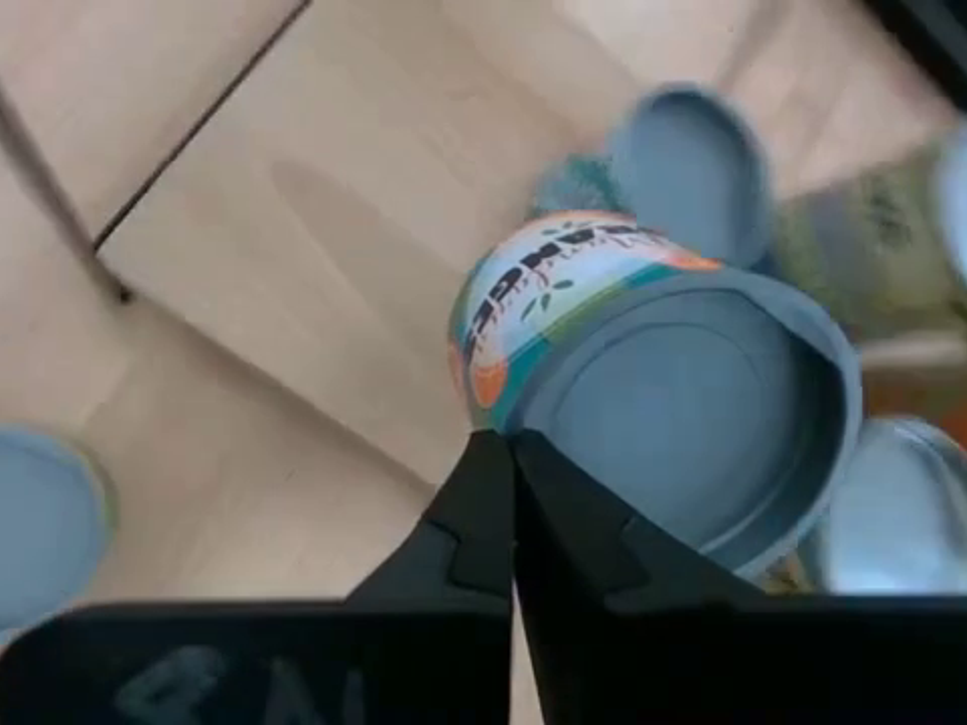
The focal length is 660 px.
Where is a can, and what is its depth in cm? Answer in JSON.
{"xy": [933, 244], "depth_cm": 19.8}
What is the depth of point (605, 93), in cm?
28.0
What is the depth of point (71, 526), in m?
0.203
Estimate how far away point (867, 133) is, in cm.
41.0
